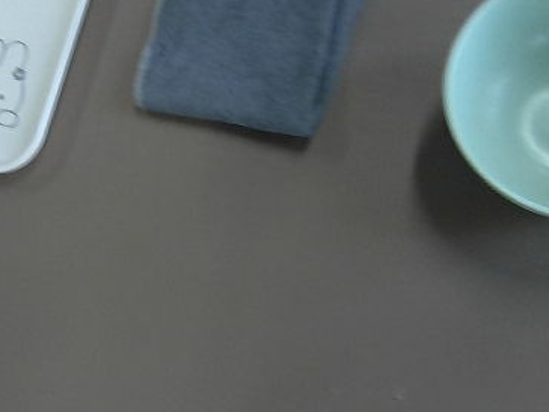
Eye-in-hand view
ok so the spot at pixel x=74, y=74 and the spot at pixel x=513, y=184, which one is further away from the camera in this shot
Answer in JSON.
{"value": "spot at pixel x=74, y=74"}

I'm wondering how far the spot at pixel x=145, y=101 is from the spot at pixel x=74, y=74. In cm, please. Answer in JSON.
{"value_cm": 6.6}

Tell me the distance between the camera and the spot at pixel x=145, y=101. In cm, please. Answer in JSON.
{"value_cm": 46.0}

Find the distance between the spot at pixel x=509, y=293 and the camera. In cm, please. Answer in JSON.
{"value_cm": 39.9}

What distance is the spot at pixel x=524, y=292 from the camera at? In cm, please. Answer in JSON.
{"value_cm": 39.8}

distance camera the spot at pixel x=480, y=198
In cm, please. Answer in JSON.
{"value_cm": 41.4}

